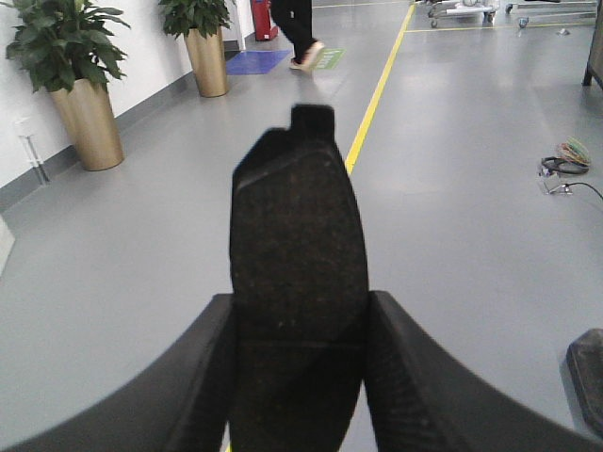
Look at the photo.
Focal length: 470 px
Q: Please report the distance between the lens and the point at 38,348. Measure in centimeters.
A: Roughly 159.3 cm.
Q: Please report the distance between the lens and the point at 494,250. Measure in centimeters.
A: Roughly 182.7 cm.
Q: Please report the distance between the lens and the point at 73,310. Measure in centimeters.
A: Roughly 174.7 cm.
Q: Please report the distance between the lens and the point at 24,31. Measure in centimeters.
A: Roughly 236.6 cm.
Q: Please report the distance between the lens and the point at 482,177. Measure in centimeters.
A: Roughly 232.5 cm.
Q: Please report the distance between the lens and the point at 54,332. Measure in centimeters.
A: Roughly 165.3 cm.
